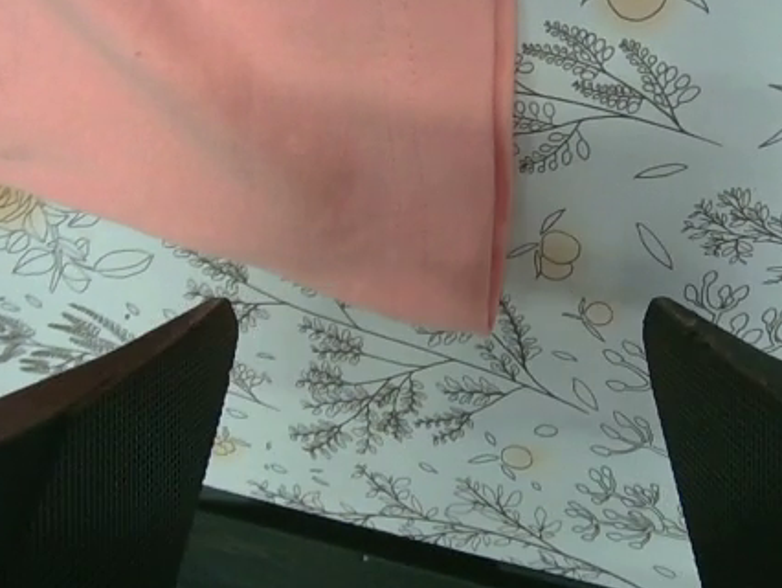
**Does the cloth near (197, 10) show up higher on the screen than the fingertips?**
Yes.

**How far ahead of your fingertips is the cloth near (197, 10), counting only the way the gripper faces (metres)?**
Roughly 0.061 m.

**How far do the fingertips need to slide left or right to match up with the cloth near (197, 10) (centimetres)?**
5.5 cm to the left, roughly.

